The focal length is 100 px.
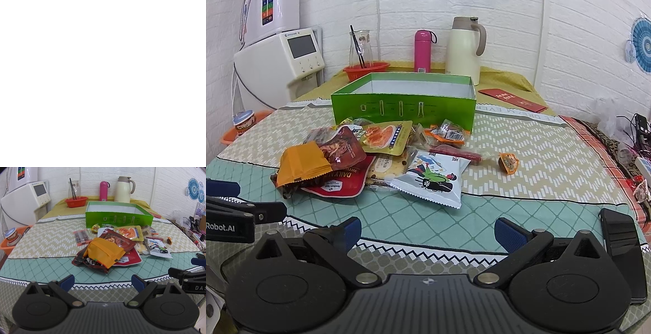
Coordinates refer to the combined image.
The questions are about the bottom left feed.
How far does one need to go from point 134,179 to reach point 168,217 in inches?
23.74

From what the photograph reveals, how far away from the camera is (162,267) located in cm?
23.2

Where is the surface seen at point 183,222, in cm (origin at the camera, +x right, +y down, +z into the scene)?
(82.0, -32.6, 74.0)

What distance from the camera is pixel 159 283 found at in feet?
0.628

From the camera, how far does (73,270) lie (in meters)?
0.212

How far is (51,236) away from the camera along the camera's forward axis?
1.038ft

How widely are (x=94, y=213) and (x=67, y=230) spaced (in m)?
0.129

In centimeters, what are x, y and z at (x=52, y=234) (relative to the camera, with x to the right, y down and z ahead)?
(-21.0, -7.2, 33.1)

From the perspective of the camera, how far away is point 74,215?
1.567 feet

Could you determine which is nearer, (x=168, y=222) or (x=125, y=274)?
(x=125, y=274)

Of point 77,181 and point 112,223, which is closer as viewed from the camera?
point 112,223

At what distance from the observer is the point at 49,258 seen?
234mm

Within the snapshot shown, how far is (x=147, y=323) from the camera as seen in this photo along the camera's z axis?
39mm

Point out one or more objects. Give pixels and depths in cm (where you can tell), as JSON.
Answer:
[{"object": "pink flask", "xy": [103, 191], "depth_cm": 64.6}, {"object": "cream thermos jug", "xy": [124, 190], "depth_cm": 61.5}, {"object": "red basket", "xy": [76, 201], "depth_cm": 58.1}, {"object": "orange packet", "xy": [105, 252], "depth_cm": 19.5}, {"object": "dark brown pouch", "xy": [116, 240]}, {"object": "tablecloth", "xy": [42, 239], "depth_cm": 30.0}]

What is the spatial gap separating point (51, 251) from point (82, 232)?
5.05 inches

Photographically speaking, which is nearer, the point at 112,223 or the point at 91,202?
the point at 112,223

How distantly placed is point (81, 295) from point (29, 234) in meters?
0.392

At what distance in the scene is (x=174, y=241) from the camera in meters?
0.344
